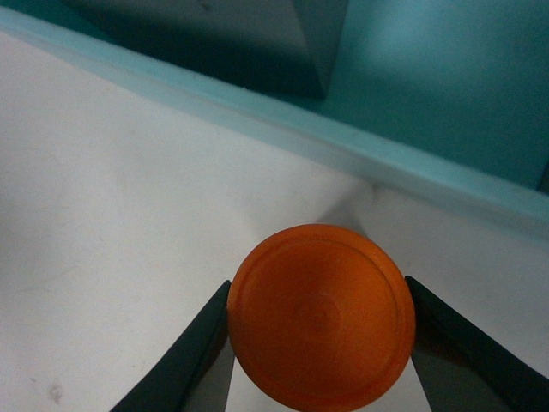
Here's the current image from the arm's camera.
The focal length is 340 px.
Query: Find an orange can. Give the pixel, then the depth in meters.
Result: (322, 320), 0.09 m
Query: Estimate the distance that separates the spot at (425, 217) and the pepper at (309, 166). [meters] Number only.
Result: not in the image
